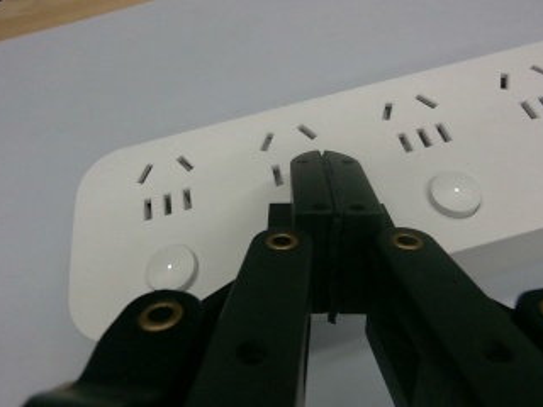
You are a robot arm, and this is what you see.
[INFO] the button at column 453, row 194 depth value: 4.1 inches
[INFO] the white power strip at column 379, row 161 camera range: 4.5 inches
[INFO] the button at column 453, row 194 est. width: 0.6 inches
